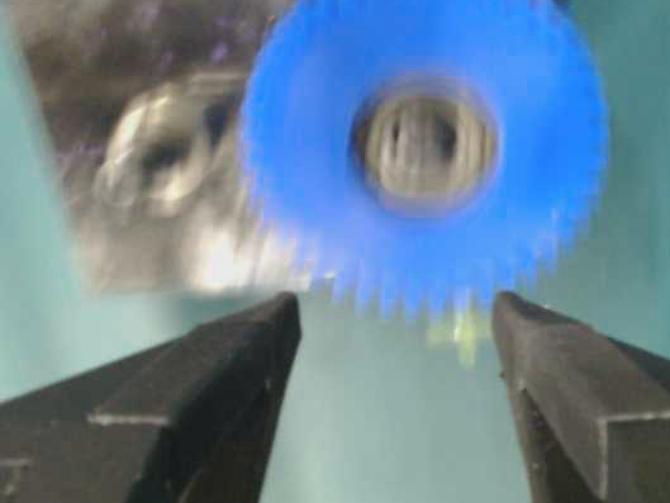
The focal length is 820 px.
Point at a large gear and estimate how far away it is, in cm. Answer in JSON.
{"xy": [488, 41], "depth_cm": 18.3}
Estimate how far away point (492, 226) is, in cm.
20.1
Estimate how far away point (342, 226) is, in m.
0.20
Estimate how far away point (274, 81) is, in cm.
18.7
